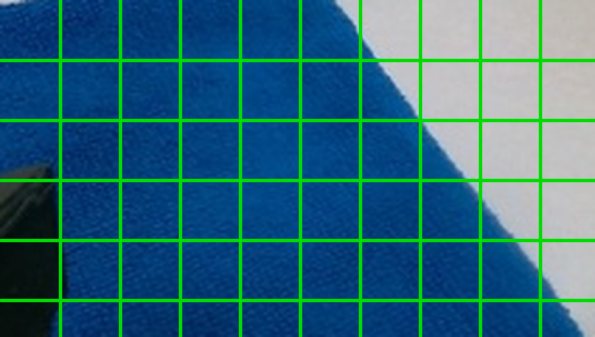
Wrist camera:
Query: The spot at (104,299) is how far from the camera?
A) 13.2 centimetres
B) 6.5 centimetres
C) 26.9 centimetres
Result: A
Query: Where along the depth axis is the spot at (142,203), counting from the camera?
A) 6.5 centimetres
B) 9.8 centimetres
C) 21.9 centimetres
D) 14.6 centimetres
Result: D
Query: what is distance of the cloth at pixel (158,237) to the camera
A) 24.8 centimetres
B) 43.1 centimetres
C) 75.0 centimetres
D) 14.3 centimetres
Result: D
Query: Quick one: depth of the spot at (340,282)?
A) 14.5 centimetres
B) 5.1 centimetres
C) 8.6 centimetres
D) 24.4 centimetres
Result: A
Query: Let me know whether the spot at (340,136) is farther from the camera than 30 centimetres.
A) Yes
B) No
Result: B
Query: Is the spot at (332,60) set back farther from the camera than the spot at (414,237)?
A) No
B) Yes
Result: B
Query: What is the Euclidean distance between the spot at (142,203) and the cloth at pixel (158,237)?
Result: 1.0 centimetres
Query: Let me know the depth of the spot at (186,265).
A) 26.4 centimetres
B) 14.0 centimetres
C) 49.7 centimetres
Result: B
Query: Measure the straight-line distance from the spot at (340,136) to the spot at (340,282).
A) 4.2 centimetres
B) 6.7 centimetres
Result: A
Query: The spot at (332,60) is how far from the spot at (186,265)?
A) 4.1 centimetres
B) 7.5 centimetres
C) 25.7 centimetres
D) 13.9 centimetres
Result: B
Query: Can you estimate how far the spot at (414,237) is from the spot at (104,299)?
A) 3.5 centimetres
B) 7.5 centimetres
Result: B
